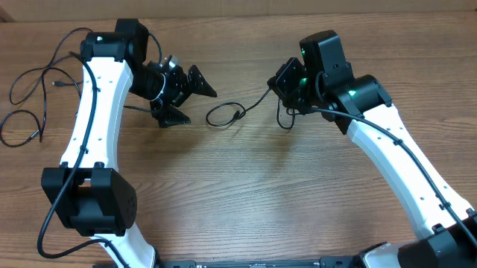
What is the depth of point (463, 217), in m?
0.405
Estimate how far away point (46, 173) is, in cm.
43.6
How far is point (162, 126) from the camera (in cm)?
70.5
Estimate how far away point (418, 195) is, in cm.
42.3
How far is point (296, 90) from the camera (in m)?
0.625
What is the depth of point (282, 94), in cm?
65.2
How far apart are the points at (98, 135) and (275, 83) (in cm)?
32.4
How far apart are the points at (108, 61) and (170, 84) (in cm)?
15.8
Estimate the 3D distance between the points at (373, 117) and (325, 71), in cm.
10.8
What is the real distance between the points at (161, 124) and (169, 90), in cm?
8.6
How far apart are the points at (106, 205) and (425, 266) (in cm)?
41.7
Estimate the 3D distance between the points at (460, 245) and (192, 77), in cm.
50.3
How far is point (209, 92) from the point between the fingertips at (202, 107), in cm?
6.2
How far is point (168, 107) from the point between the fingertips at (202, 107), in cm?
7.4
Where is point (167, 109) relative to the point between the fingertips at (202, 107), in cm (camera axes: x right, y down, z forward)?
-7.6, 0.5, 0.0
